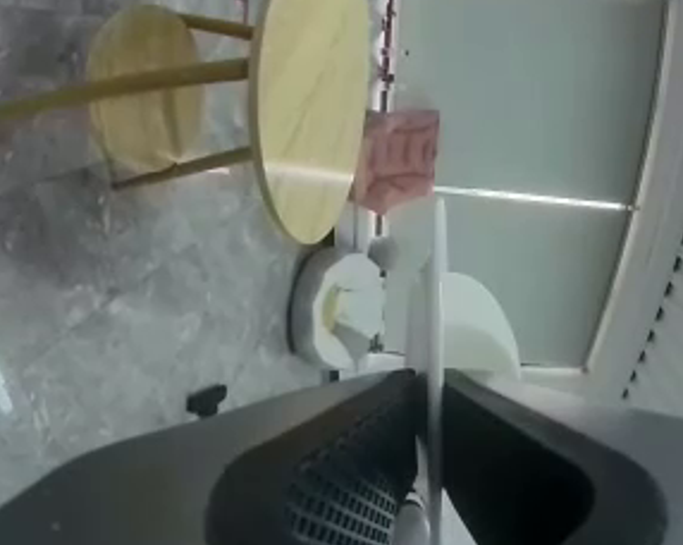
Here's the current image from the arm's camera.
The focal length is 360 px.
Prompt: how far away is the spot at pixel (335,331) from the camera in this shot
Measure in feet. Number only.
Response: 8.9

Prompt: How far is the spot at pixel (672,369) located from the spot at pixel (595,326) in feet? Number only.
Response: 2.6

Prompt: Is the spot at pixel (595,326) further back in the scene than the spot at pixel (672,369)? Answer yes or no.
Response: Yes.

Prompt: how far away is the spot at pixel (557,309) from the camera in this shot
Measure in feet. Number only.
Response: 9.2

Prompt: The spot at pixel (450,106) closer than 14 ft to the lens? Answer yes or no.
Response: Yes.

